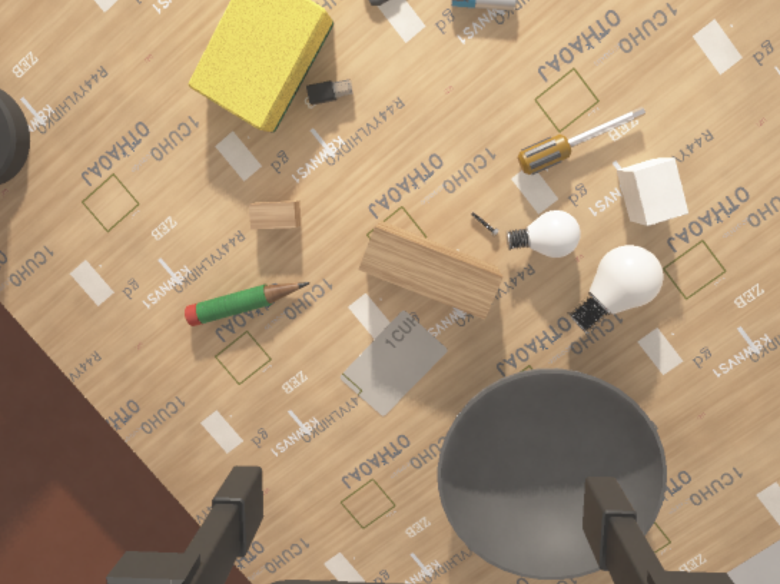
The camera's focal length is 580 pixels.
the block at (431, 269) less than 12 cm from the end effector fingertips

no

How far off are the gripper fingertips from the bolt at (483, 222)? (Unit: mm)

335 mm, roughly.

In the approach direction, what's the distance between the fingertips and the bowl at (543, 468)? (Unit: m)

Approx. 0.329 m.

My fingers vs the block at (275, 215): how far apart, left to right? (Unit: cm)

12.4 cm left.

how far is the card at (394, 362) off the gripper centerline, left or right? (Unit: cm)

I'd say 2.7 cm left.

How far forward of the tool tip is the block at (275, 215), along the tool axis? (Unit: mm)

About 316 mm.

